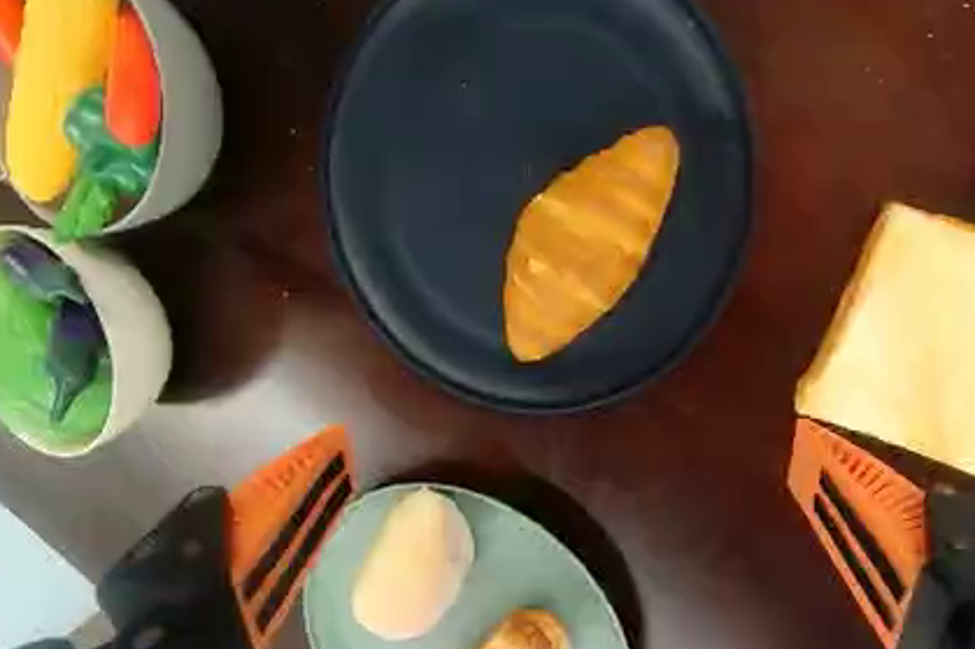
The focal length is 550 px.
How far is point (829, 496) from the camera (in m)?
0.154
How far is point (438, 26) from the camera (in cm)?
30.9
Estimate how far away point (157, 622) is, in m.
0.103
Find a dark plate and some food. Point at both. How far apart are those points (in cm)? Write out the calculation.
Dark plate: pixel (527, 50), depth ~ 30.2 cm
Food: pixel (582, 238), depth ~ 27.6 cm
Difference across the image ~ 11.1 cm
Depth difference = 30.2 - 27.6 = 2.6 cm
Total distance = sqrt(difference across the image**2 + depth difference**2) = sqrt(11.1**2 + 2.6**2) = 11.4 cm
